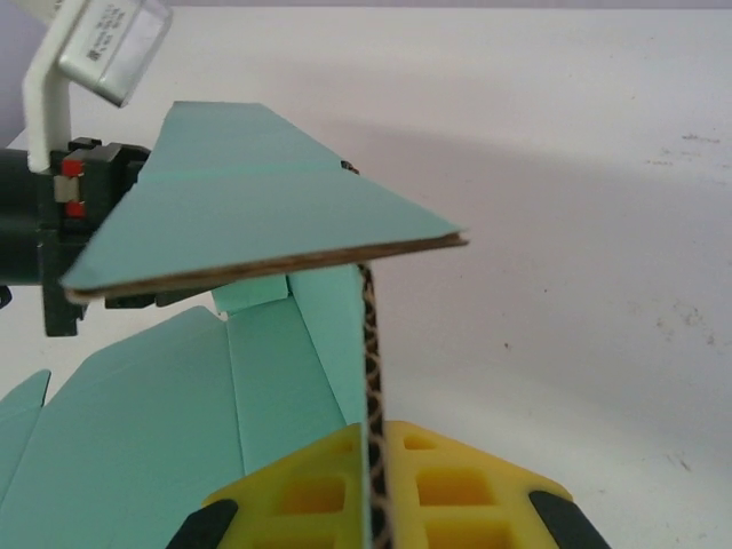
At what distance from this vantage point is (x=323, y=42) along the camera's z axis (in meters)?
0.481

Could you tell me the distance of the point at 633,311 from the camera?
0.258 metres

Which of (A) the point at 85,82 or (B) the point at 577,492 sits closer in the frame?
(A) the point at 85,82

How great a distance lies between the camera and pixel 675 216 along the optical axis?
0.278 m

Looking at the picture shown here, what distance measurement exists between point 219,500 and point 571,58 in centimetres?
41.7

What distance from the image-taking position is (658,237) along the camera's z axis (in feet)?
0.901

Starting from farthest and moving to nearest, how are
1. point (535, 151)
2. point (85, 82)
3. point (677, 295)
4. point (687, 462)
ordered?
1. point (535, 151)
2. point (677, 295)
3. point (687, 462)
4. point (85, 82)

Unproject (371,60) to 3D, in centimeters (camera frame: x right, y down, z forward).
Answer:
(0.3, -21.3, 44.3)

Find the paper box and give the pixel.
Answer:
(136, 423)

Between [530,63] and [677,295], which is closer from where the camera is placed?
[677,295]

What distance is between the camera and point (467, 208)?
32.5 cm

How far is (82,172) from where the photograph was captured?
16.1 cm

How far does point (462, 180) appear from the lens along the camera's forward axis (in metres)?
0.339

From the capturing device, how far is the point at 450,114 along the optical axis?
0.376 m

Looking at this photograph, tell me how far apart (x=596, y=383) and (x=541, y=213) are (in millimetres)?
120

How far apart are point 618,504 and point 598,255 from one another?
0.465 ft

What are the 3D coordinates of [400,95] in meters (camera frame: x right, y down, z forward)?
(0.030, -0.162, 0.406)

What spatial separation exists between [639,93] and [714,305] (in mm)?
176
